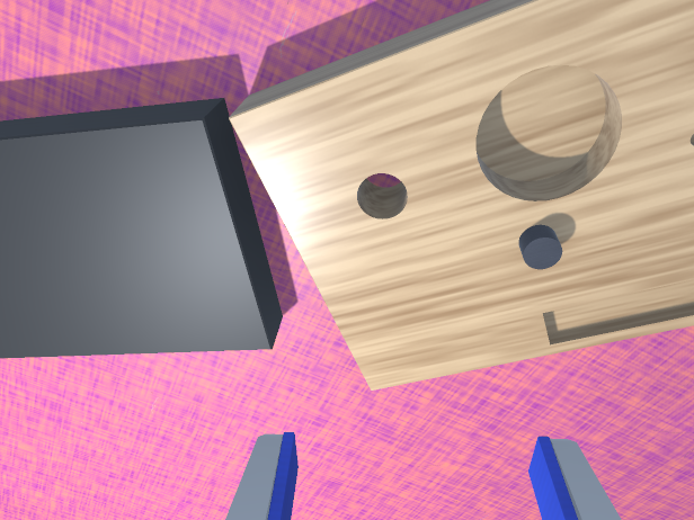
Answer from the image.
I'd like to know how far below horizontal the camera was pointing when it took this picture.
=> 56 deg
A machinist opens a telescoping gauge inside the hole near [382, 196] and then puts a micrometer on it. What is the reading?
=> 2 centimeters
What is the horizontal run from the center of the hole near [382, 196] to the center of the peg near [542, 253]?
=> 7 centimeters
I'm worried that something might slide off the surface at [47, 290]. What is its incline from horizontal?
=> 0 deg
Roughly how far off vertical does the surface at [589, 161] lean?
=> 0 deg
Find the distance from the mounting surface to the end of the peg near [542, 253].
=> 1 centimeter
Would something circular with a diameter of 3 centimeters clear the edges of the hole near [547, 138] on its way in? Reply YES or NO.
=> YES
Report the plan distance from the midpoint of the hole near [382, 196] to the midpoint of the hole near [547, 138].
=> 7 centimeters
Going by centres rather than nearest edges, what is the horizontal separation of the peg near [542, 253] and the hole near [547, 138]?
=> 5 centimeters
